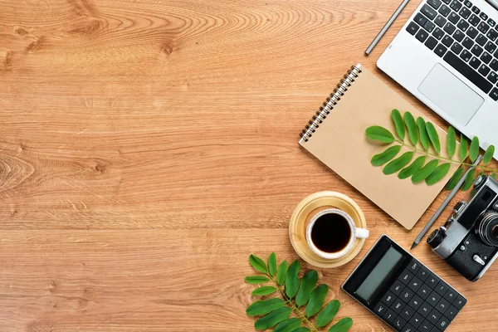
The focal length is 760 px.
(1) The green leaf branch located at [427, 153] from the coffee cup located at [333, 233], distance?
(1) 362 mm
(2) 188 mm
Solution: 2
(2) Width across the kraft paper notebook cover located at [358, 149], please.
(1) 770 mm
(2) 73 mm
(3) 352 mm
(4) 160 mm
Solution: 4
(3) Check whether the width of the gold saucer located at [310, 212] is under 75 mm.
(1) Yes
(2) No
Solution: 2
(4) How long is the kraft paper notebook cover located at [358, 149] please?
(1) 444 mm
(2) 235 mm
(3) 838 mm
(4) 124 mm
Solution: 2
(5) need width of the green leaf branch located at [427, 153]
(1) 88 mm
(2) 33 mm
(3) 54 mm
Solution: 1
(6) Grasp planning: width of the coffee cup located at [333, 233]?
(1) 123 mm
(2) 203 mm
(3) 75 mm
Solution: 3
